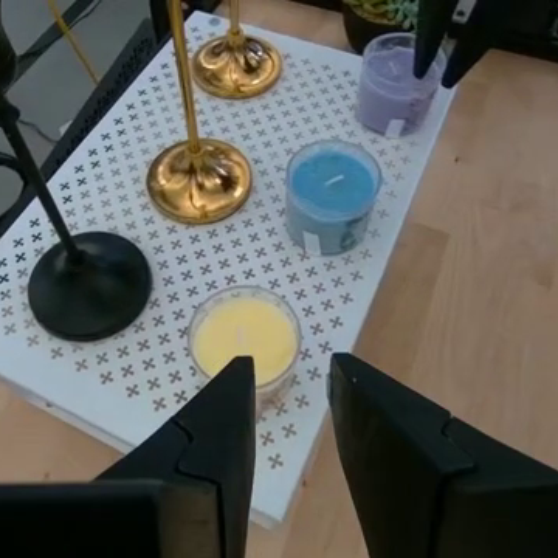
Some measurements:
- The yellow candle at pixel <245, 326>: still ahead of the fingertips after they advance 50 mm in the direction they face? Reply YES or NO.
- YES
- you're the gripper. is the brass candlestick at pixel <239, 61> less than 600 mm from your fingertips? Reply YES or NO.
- YES
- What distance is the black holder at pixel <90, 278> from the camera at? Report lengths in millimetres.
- From the viewpoint of this photo, the black holder at pixel <90, 278> is 263 mm away.
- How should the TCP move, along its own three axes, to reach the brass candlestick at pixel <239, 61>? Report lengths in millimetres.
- The TCP reaches the brass candlestick at pixel <239, 61> after a tool-frame translation of 13 mm left, 83 mm up and 292 mm forward.
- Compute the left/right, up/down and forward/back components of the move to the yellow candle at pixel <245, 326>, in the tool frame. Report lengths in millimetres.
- In the end effector's own frame, reaching the yellow candle at pixel <245, 326> takes a move of 9 mm left, 40 mm down and 111 mm forward.
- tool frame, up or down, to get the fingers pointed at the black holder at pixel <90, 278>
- For pointing at the black holder at pixel <90, 278>, the required vertical shift in gripper coordinates is down.
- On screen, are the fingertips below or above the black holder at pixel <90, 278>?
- The fingertips appear below the black holder at pixel <90, 278> in the frame.
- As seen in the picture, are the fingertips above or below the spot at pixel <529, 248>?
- In the picture, the fingertips are below the spot at pixel <529, 248>.
